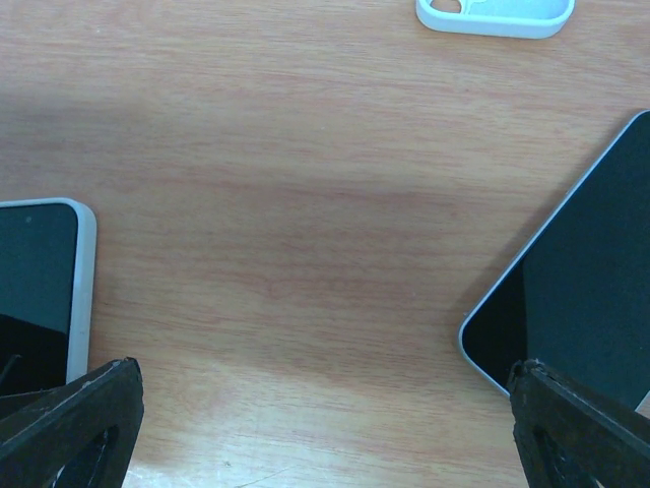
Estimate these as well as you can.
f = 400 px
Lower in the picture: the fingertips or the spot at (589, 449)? The spot at (589, 449)
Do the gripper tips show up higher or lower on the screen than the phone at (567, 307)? Lower
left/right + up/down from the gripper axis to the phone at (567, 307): Right 10.1 centimetres; down 2.5 centimetres
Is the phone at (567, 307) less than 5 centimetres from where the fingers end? No
